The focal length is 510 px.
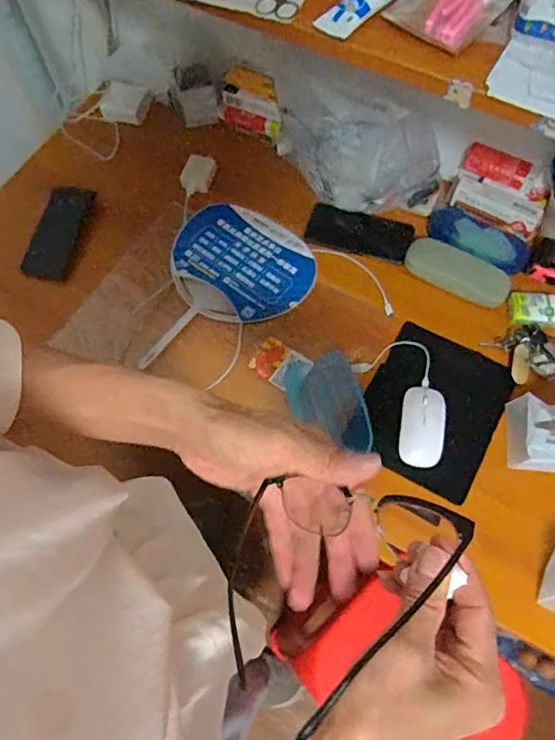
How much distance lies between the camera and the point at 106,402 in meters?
0.349

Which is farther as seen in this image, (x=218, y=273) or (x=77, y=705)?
(x=218, y=273)

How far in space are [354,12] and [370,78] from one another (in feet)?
0.752

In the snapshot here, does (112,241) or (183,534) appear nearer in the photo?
(183,534)

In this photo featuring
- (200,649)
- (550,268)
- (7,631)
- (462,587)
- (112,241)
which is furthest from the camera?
(112,241)

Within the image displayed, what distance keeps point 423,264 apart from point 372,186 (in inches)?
5.53

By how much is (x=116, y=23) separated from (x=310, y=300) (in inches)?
23.43

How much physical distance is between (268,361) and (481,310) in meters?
0.319

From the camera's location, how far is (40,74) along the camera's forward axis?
1093 millimetres

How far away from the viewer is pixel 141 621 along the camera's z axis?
32.9 centimetres

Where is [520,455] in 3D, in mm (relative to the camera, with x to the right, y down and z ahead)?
(306, 107, 632)

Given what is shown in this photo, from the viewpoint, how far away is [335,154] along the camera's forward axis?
0.795m

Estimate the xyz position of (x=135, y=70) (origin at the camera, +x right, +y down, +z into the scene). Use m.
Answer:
(-0.265, -0.560, 0.990)

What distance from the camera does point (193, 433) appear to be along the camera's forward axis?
1.104ft

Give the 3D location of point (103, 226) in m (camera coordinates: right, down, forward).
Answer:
(-0.286, -0.235, 0.864)

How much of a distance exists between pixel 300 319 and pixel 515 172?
37.7cm

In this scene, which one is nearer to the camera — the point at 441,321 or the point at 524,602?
the point at 524,602

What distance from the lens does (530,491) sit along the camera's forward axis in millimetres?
641

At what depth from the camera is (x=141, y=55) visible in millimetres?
944

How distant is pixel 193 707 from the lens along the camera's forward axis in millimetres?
408

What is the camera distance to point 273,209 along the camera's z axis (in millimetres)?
932

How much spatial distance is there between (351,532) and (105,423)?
18.5 cm

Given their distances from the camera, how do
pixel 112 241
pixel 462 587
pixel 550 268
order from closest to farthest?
1. pixel 462 587
2. pixel 550 268
3. pixel 112 241
